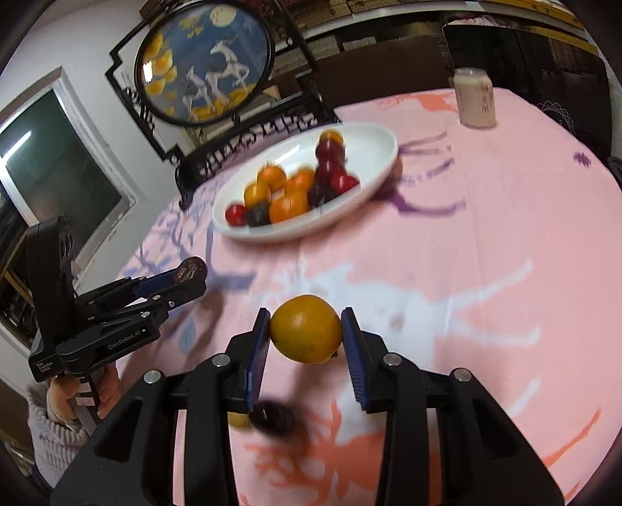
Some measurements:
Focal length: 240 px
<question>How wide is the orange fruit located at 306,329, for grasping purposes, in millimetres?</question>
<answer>Approximately 37 mm.</answer>
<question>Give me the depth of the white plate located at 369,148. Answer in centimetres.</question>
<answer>Approximately 29.3 cm.</answer>
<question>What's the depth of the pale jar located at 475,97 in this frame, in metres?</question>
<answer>Approximately 0.221 m.</answer>
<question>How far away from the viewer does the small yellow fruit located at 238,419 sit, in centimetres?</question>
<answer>Approximately 12.8 cm.</answer>
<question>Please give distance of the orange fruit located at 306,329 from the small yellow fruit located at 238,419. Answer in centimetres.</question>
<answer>Approximately 9.2 cm.</answer>
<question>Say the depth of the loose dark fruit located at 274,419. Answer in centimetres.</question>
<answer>Approximately 11.3 cm.</answer>
